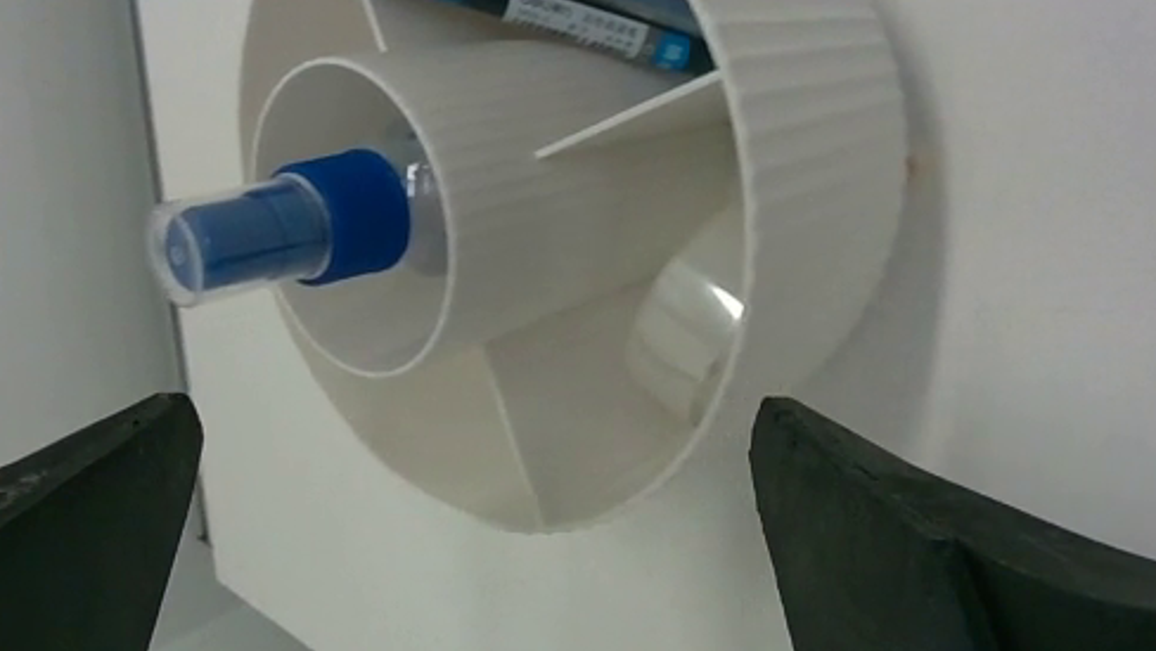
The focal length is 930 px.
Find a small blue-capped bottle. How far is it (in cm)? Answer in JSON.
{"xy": [354, 211], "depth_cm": 15.2}
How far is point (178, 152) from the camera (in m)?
0.44
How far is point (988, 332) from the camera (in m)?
0.21
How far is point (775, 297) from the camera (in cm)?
15.1
